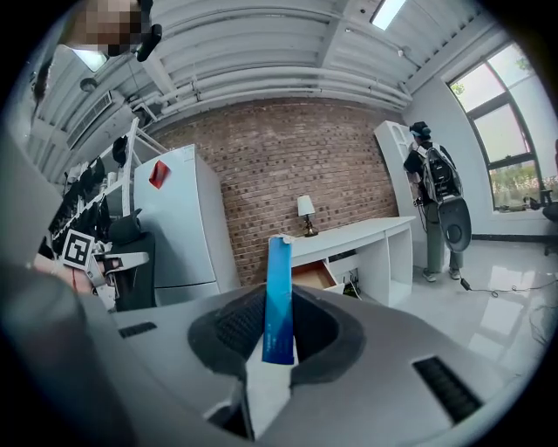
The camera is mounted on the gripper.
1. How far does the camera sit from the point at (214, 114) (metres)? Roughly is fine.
1.3 meters
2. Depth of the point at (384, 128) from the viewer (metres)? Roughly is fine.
1.2 meters
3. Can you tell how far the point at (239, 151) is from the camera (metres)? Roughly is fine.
1.3 meters
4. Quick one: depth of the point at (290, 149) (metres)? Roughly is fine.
1.3 meters
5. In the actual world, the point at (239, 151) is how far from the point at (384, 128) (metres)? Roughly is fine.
1.8 meters
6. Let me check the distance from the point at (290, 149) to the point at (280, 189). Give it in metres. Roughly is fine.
0.5 meters
